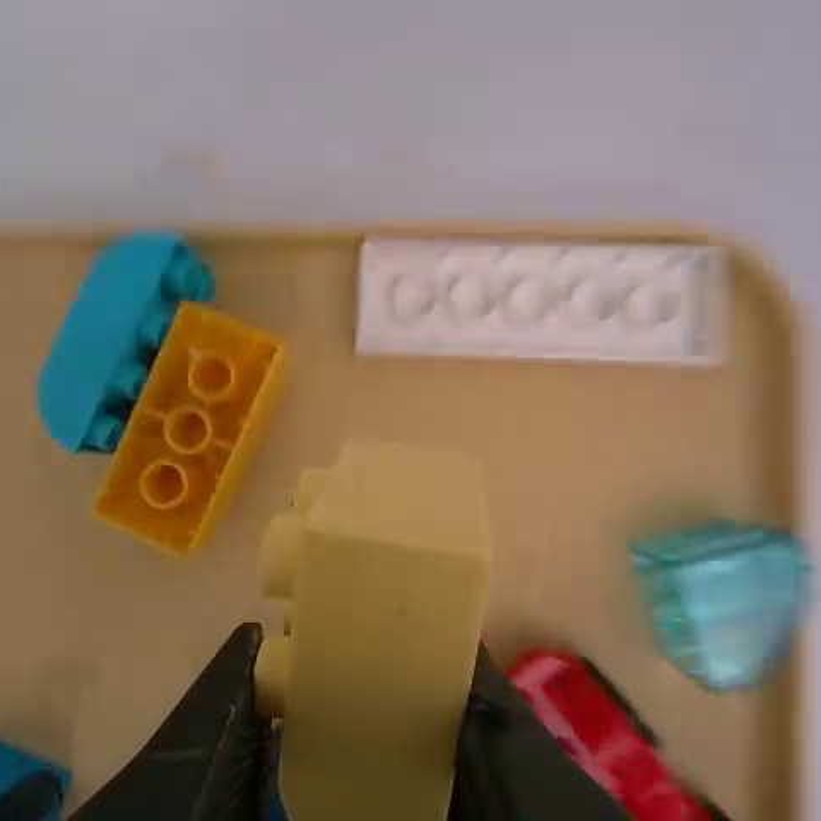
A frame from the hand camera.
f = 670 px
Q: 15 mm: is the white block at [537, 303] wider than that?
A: yes
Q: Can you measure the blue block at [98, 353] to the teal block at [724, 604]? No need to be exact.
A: 164 mm
